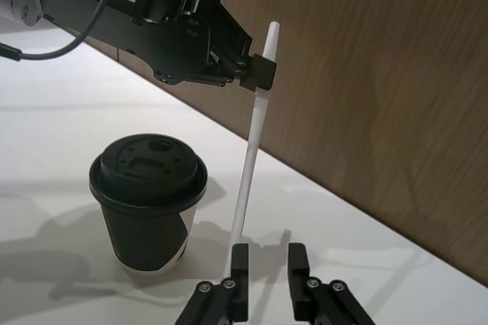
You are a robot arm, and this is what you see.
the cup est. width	8.1 cm
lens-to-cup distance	24.8 cm
